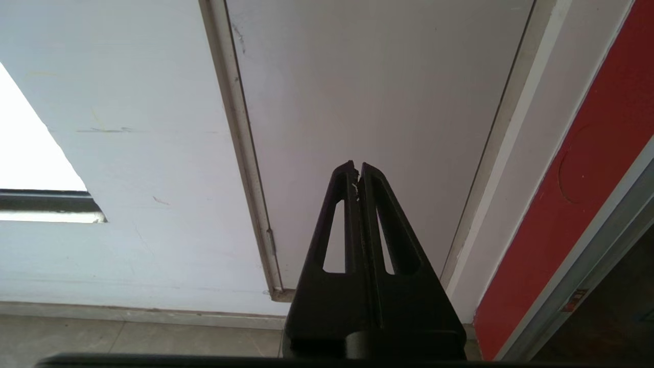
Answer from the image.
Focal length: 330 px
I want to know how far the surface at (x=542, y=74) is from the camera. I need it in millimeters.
Approx. 552 mm.
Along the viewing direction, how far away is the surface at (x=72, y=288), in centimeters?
Approx. 114.0 cm.
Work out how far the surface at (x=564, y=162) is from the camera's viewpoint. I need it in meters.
Approx. 0.617 m.
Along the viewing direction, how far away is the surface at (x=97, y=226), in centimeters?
Approx. 90.9 cm.
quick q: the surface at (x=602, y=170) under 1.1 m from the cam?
Yes.
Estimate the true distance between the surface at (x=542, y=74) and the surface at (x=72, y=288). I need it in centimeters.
Approx. 147.4 cm.
